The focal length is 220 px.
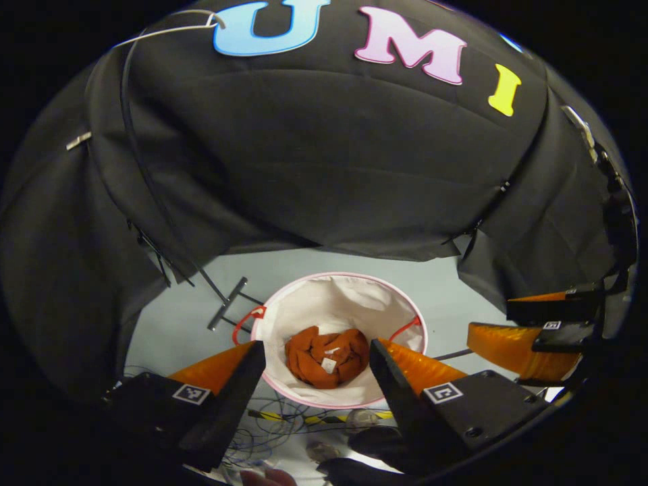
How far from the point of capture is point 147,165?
0.528m

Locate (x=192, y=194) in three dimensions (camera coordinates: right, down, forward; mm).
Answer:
(-490, -211, 678)

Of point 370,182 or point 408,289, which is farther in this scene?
point 408,289

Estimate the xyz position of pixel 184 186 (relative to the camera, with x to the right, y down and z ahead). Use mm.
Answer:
(-506, -238, 645)

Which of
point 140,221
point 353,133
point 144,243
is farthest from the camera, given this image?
point 144,243

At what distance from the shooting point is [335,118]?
0.509 meters

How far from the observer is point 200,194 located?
0.685m

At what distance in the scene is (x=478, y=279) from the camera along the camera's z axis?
101.3 cm

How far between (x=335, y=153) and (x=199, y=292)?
0.998 meters

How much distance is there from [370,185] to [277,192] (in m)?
0.329

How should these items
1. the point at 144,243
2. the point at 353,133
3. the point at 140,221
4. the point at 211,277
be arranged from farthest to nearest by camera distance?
the point at 211,277, the point at 144,243, the point at 140,221, the point at 353,133

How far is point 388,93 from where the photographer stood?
0.438 meters

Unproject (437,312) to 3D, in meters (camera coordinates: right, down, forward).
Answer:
(0.584, 0.398, 0.947)

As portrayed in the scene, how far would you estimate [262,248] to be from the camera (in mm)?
1124

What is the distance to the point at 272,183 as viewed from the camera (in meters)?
0.692

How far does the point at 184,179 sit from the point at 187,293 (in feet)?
2.331

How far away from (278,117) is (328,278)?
51.0cm

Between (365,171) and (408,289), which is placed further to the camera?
(408,289)

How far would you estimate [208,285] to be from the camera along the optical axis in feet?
3.318

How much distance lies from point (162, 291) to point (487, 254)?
6.097 ft

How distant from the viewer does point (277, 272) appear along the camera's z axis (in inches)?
43.57

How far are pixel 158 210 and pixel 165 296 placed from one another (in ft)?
2.005

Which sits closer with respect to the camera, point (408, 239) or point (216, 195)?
point (216, 195)
